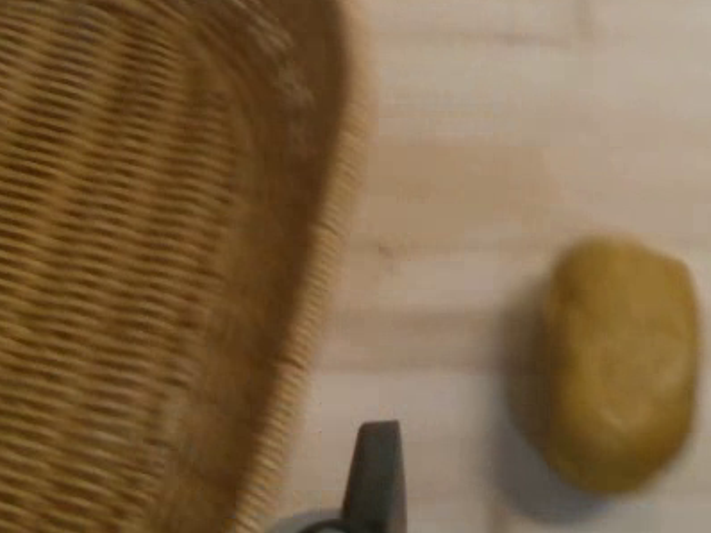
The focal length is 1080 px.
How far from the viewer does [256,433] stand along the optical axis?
31.4 centimetres

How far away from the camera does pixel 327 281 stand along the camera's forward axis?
12.85 inches

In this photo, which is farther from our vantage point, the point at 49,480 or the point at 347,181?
the point at 49,480

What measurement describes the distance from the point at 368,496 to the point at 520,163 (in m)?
0.294

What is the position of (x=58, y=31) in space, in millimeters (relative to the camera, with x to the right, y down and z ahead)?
(-116, -92, 435)

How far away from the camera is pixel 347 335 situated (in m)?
0.397

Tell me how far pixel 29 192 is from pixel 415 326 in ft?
0.495

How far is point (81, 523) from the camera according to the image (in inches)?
14.56

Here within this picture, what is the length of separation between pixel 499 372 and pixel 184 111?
15.7cm

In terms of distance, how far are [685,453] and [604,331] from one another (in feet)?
0.237

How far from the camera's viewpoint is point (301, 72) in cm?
40.1

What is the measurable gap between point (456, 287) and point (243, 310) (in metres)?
0.079

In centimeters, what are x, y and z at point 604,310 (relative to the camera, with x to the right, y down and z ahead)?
(8.1, 1.4, 34.6)

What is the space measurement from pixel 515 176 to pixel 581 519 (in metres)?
0.134

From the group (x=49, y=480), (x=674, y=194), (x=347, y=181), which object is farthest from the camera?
(x=674, y=194)

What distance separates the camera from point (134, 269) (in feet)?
1.318

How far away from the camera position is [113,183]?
413 mm

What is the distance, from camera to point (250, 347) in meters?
0.384

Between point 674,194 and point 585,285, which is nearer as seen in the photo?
point 585,285

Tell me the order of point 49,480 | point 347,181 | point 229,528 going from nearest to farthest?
point 229,528, point 347,181, point 49,480

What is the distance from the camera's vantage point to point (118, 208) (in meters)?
0.410

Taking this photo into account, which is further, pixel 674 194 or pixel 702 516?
pixel 674 194

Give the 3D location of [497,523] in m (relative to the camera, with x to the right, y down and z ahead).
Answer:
(0.049, 0.089, 0.374)
